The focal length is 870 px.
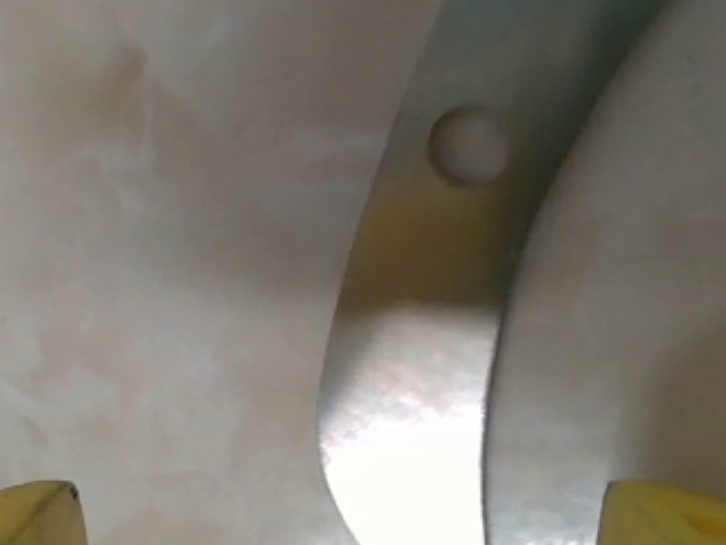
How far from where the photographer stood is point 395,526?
0.117 meters

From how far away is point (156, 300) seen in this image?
0.400 feet

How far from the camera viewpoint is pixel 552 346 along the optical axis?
4.02 inches

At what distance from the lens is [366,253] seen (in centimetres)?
10.8

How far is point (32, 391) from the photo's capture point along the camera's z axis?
0.136 m

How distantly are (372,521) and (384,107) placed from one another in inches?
2.16

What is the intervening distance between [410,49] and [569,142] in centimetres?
2.1

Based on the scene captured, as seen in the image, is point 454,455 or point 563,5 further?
point 454,455

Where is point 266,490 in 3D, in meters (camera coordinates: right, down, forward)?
(-0.013, 0.030, 0.124)

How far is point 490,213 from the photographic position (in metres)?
0.100

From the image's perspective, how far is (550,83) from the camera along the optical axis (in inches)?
3.68

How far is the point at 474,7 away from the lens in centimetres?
9.4

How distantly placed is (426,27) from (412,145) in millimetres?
14

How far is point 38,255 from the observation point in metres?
0.128

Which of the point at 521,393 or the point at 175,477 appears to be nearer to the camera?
the point at 521,393

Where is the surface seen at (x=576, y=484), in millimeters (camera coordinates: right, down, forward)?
(25, 25, 106)

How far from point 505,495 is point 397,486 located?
1.4 cm

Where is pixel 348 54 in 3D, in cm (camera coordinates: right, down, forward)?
(-0.2, -2.6, 10.1)

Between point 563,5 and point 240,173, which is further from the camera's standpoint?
point 240,173

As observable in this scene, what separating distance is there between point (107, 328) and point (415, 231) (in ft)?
0.165
